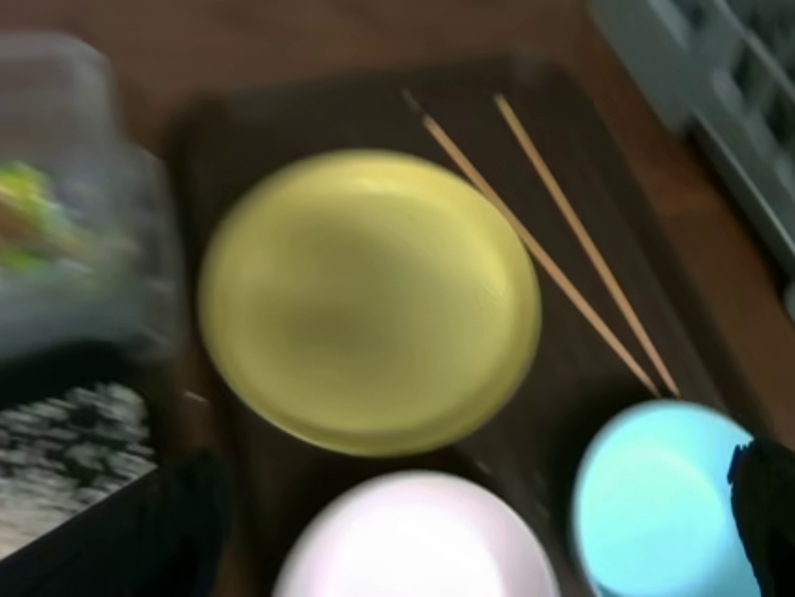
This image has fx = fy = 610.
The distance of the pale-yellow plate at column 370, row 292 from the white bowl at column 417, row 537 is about 13.8 cm.
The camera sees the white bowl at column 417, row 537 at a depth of 29.4 cm.
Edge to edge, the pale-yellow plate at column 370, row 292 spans 18.9 cm.
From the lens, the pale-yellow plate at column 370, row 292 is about 36.2 cm away.
